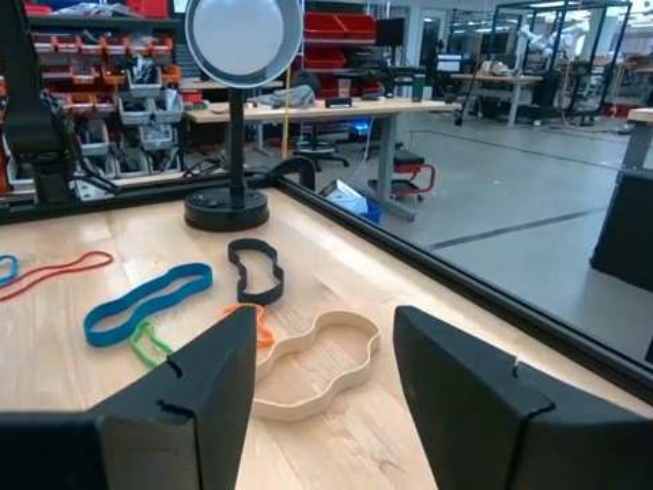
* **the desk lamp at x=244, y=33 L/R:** left
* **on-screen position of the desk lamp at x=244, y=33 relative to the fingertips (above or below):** above
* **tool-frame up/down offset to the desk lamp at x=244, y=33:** up 103 millimetres
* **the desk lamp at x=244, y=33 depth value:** 462 millimetres
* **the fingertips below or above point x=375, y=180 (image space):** below
